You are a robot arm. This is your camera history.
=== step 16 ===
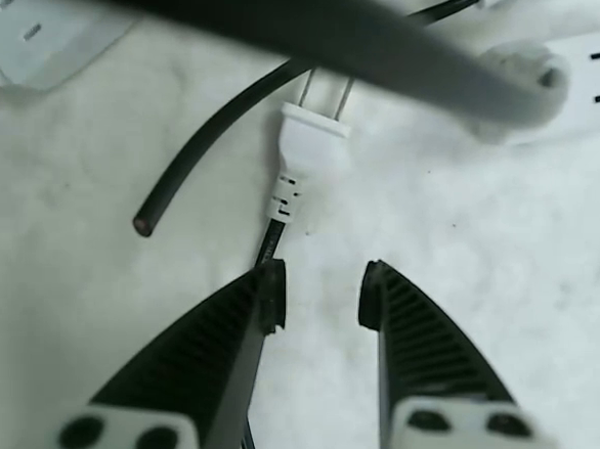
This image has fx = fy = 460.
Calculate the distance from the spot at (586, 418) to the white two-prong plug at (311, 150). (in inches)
5.4 inches
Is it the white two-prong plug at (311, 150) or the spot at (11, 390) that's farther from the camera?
the spot at (11, 390)
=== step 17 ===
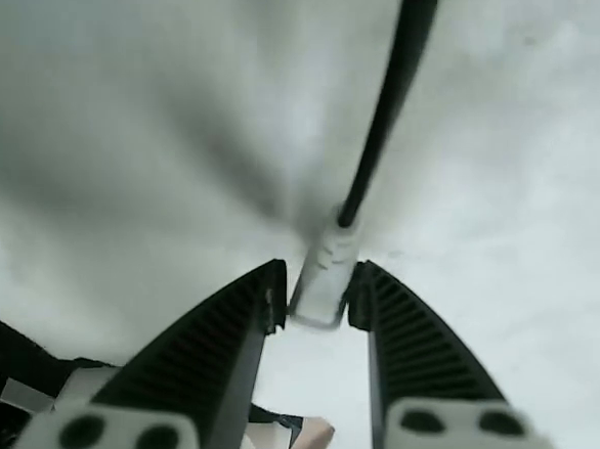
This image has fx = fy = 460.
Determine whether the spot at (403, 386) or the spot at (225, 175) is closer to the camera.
the spot at (403, 386)
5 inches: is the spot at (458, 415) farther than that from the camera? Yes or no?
no
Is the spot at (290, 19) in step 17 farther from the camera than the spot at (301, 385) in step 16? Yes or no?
no
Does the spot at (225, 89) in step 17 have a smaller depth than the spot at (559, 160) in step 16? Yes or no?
yes
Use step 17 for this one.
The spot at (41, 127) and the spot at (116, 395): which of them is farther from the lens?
the spot at (41, 127)
